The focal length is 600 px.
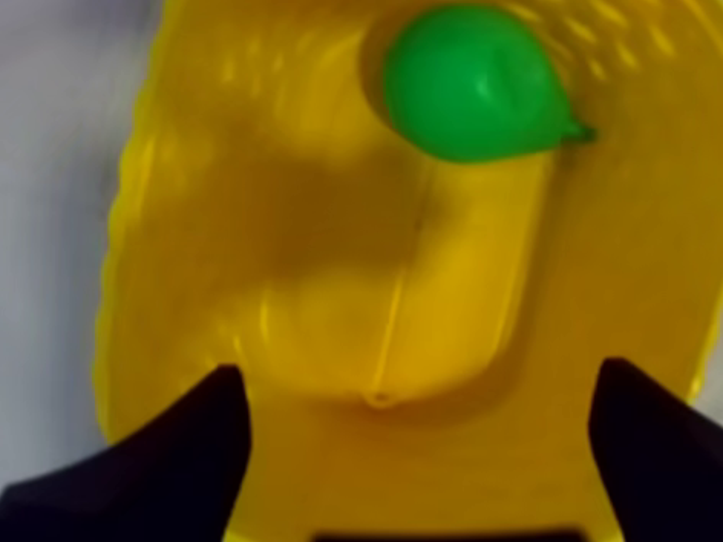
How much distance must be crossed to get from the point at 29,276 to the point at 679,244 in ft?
1.036

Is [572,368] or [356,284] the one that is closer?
[572,368]

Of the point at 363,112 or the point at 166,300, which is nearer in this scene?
the point at 166,300

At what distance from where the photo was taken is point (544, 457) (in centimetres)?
23.0

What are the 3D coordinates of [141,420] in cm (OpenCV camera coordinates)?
(-7.7, 5.1, 19.1)

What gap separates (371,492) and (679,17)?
8.63 inches

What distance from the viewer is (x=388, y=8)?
240mm

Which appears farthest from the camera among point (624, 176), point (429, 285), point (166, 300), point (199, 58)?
point (429, 285)

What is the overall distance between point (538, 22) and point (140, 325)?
7.65 inches

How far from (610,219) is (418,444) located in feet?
0.441

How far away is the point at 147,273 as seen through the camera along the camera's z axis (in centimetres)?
18.5

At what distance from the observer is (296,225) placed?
0.273 m

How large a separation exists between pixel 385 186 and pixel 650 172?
119mm

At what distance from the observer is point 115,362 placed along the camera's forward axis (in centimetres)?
17.4

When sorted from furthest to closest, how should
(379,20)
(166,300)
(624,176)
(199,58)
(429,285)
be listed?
(429,285)
(379,20)
(624,176)
(166,300)
(199,58)

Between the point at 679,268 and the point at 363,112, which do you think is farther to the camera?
the point at 363,112

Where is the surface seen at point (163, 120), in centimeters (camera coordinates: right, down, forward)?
(-6.1, -4.6, 17.0)

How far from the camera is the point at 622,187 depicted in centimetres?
22.1

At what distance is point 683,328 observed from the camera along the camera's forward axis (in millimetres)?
171

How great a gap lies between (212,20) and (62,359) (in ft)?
0.709

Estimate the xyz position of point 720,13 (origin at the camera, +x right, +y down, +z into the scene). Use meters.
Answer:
(0.113, -0.084, 0.151)

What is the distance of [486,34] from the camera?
0.190 m

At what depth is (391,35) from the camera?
0.249 m
